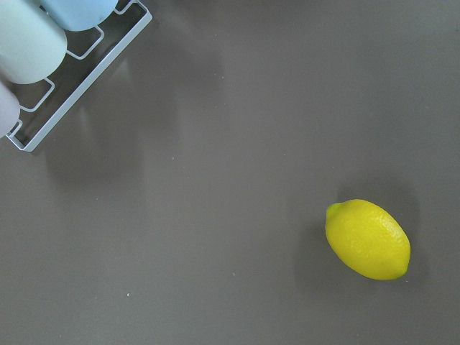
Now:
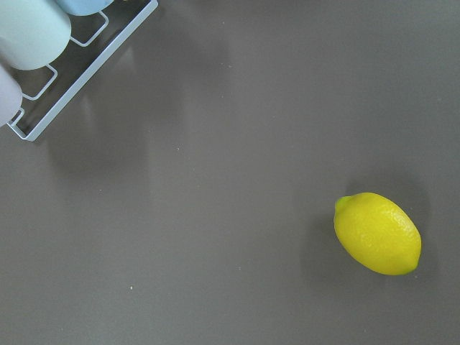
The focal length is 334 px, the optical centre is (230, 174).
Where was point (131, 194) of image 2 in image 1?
[127, 203]
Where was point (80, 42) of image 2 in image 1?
[77, 55]
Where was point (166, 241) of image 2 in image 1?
[162, 249]
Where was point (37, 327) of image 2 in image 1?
[35, 335]
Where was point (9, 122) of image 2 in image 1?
[8, 134]
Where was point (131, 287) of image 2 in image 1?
[128, 294]
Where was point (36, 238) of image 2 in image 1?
[34, 247]
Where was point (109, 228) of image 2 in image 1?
[106, 236]
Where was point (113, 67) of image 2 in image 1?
[109, 78]
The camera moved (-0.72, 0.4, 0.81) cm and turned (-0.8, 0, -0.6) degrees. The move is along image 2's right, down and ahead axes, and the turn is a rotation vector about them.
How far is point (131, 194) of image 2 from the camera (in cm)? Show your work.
Match in image 1: (127, 203)
Lens distortion: small
Without the rotation = (127, 203) rotated by (0.8, 0, 0.6) degrees = (127, 197)
Shift in x = 127 - 131 = -4 px, too small to triangulate
Depth by eye ≈ 38.7 cm
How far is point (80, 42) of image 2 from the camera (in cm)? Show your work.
Match in image 1: (77, 55)
Lens distortion: small
Without the rotation = (77, 55) rotated by (0.8, 0, 0.6) degrees = (78, 48)
Shift in y = 48 - 42 = 6 px, too small to triangulate
Depth by eye ≈ 39.9 cm
